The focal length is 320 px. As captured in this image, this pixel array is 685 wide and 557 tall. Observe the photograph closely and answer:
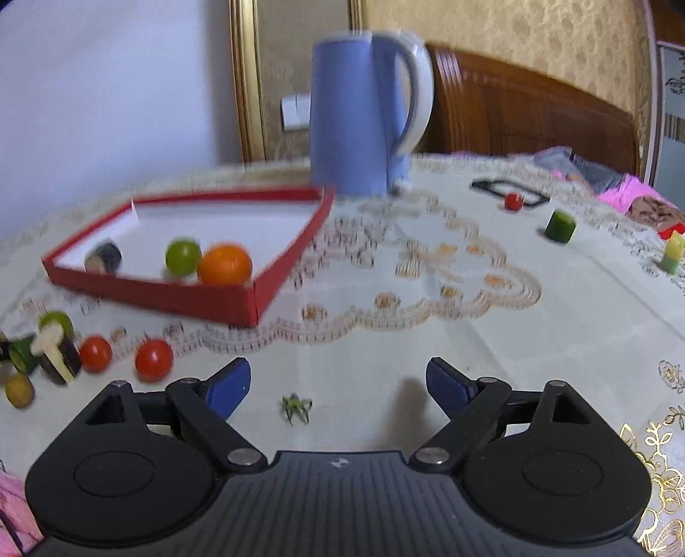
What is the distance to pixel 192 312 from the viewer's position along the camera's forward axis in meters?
0.213

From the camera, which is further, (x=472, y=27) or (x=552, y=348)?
(x=472, y=27)

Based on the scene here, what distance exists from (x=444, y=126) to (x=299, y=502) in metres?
1.112

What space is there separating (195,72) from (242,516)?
1071 mm

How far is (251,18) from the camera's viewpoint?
63.6cm

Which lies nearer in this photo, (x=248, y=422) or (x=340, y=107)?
(x=248, y=422)

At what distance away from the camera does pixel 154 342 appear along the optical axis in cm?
16.9

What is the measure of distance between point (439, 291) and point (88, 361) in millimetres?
259

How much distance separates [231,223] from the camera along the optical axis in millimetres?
357

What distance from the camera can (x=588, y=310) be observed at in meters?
0.202

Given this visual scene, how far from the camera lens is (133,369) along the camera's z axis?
6.96 inches

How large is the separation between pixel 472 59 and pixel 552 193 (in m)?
0.776

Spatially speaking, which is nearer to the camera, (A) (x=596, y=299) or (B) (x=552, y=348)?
(B) (x=552, y=348)

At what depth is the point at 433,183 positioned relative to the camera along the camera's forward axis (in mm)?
475

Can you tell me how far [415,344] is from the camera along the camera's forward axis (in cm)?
19.0

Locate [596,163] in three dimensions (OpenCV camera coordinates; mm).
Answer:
(1362, -645, 1191)

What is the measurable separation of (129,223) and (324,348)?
0.388 m

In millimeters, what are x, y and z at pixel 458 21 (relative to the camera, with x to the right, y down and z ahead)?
(445, -979, 824)

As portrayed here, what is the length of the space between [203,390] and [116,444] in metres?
0.046

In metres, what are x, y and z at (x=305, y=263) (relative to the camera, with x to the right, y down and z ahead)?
(-0.028, -0.019, 0.279)

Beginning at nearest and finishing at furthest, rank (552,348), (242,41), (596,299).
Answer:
(552,348)
(596,299)
(242,41)

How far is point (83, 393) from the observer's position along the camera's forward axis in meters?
0.155

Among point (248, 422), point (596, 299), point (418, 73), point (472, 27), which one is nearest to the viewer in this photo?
point (248, 422)
